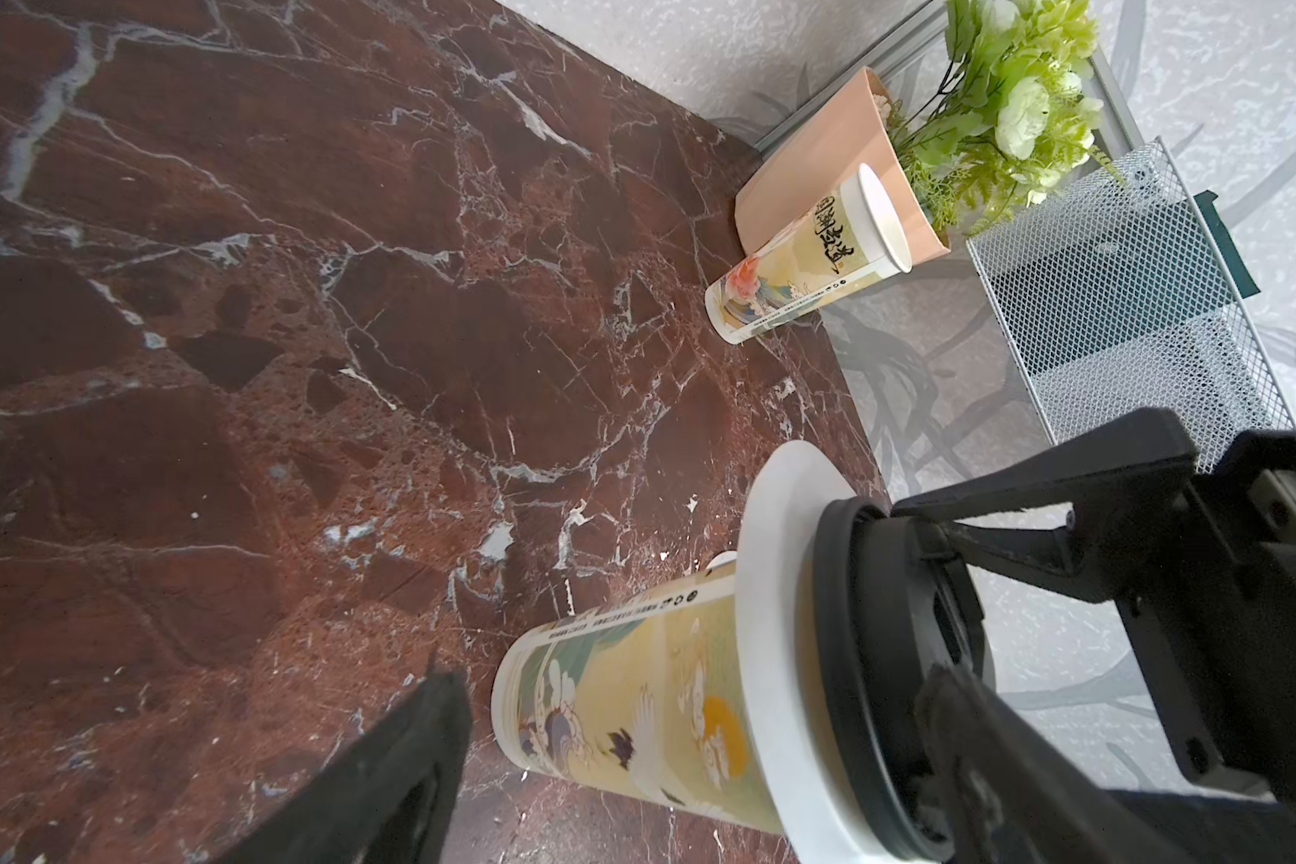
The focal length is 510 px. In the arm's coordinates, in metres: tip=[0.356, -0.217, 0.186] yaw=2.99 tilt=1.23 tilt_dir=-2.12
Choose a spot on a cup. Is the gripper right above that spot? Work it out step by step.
Cup: at (843, 249)
Where the gripper would land: (357, 734)
Error right in the picture ≈ 0.201 m
Error up in the picture ≈ 0.310 m
Picture right, in the arm's axes = (cos(yaw), sin(yaw)) = (cos(2.99), sin(2.99)) = (-0.989, 0.151)
Picture up, in the arm's axes = (-sin(yaw), cos(yaw)) = (-0.151, -0.989)
Move = error right × picture right + error up × picture up = 0.201 × (-0.989, 0.151) + 0.310 × (-0.151, -0.989) = (-0.246, -0.276) m
Target = tip + move = (0.356, -0.217) + (-0.246, -0.276) = (0.110, -0.493) m
Length of the move = √((-0.246)² + (-0.276)²) = 0.370 m
Lined up (within 0.02 m)? 0.370 ≥ 0.02, so no
